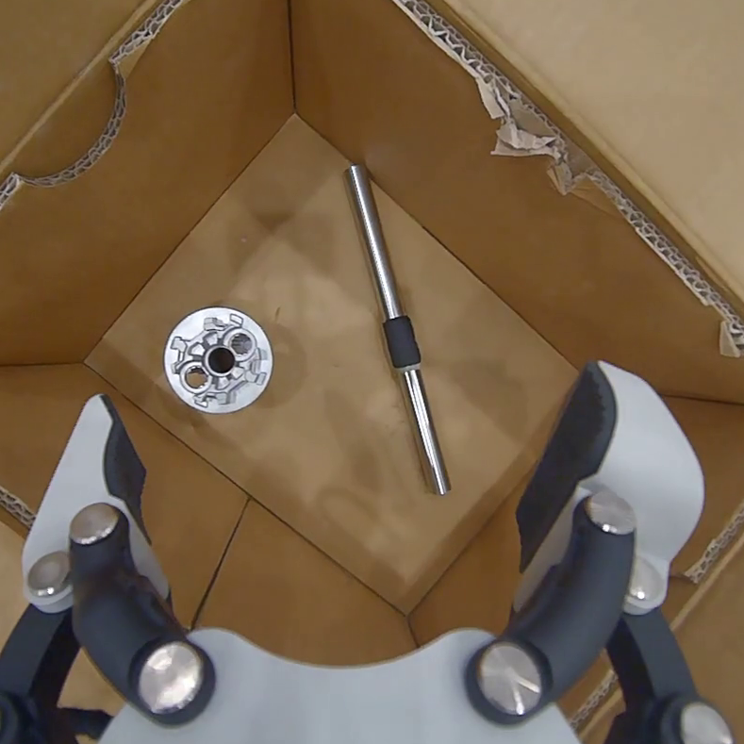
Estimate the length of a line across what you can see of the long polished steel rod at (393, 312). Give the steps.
Actual size ~ 22.8 cm
Edge pixels: (356, 164), (439, 495)
Apparent size = sqrt((439 - 356)**2 + (495 - 164)**2) = 341 px
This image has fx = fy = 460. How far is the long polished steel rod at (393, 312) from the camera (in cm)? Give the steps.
Depth = focal length * actual size / apparent size = 460 * 22.8 / 341 = 30.8 cm
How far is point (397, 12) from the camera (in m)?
0.161
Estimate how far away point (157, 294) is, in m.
0.296
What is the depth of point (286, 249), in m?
0.304
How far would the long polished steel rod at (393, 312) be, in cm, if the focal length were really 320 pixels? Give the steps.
Depth = focal length * actual size / apparent size = 320 * 22.8 / 341 = 21.4 cm
